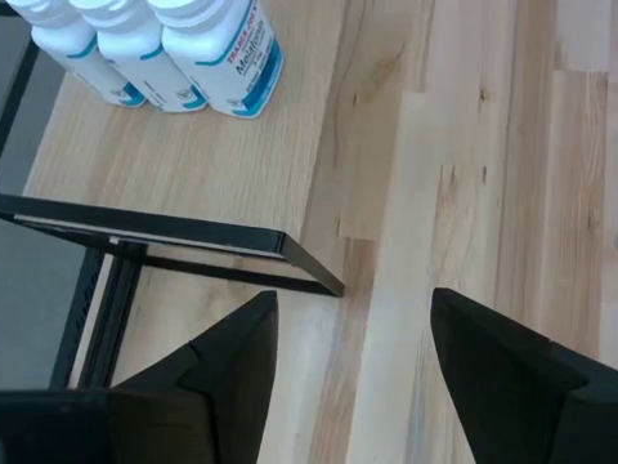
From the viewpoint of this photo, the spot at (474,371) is 82 millimeters away.
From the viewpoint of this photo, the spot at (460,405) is 88 millimeters away.
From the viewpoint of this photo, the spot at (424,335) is 338 millimeters away.
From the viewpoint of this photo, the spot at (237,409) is 71 millimeters away.
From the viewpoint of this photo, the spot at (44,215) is 230 millimeters away.
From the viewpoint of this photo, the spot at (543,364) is 65 millimeters away.
